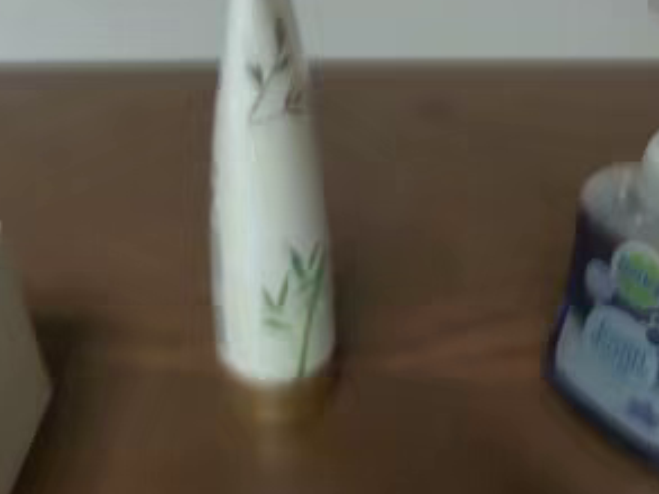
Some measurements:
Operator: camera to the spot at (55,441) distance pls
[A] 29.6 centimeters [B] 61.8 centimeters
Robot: [A]
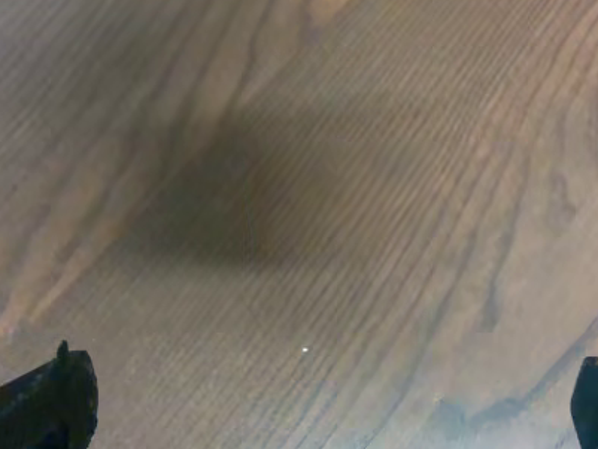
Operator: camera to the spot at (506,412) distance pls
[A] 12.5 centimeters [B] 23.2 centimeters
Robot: [B]
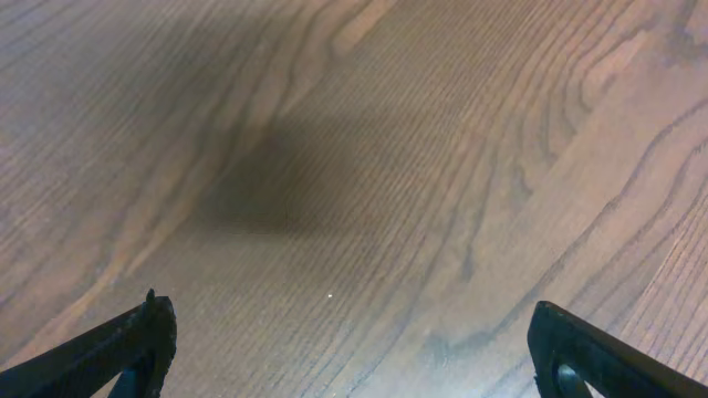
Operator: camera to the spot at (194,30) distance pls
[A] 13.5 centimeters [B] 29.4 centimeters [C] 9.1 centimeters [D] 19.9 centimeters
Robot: [B]
